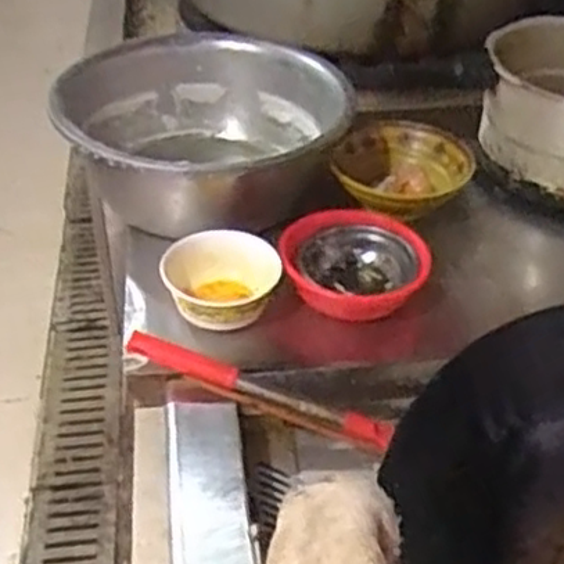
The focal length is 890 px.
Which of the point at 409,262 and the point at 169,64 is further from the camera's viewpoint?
the point at 169,64

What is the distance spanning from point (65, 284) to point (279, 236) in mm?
1229

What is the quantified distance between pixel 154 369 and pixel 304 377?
170 mm

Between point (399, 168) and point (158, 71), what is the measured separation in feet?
1.227

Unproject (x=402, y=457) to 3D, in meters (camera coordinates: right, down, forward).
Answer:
(0.100, 0.145, 0.739)

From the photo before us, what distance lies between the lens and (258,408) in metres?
0.982

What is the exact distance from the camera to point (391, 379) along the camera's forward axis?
1.008 m

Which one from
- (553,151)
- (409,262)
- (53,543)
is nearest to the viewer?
(409,262)

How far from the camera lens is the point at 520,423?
0.809m

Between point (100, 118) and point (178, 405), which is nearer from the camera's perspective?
point (178, 405)

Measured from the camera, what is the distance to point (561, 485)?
31.51 inches

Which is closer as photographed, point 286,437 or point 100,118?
point 286,437

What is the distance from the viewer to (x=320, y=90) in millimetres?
1251

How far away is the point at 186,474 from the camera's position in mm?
904

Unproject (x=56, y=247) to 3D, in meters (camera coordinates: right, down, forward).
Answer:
(-0.608, -0.094, 2.363)

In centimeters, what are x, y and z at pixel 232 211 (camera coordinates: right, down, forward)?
(-6.6, -9.3, 116.2)

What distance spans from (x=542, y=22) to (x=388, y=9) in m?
0.287

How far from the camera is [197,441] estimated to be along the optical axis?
0.935 metres

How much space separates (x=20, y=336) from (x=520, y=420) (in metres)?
1.522

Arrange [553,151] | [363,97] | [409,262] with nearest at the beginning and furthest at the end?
[409,262] → [553,151] → [363,97]

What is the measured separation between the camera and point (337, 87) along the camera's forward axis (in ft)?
3.989

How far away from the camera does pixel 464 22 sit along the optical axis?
5.215 ft

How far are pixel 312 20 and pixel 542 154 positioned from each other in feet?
1.685
